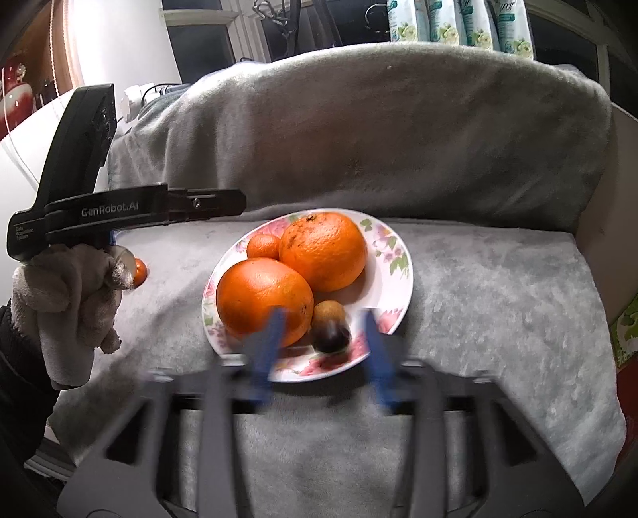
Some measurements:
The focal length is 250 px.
(1) Can you tell how far the point at (237, 162) is from the camera?
Solution: 287 millimetres.
(2) Can you tell how far the point at (509, 346) is from the camera?
Solution: 136 millimetres.
(3) Can you tell how far the point at (234, 366) is from the camera?
Solution: 74 millimetres.
(4) Can you tell how far the point at (282, 150) is from the camera?
Solution: 260 millimetres.
(5) Can you tell how far the point at (335, 53) is from the camera?
Solution: 179 millimetres.
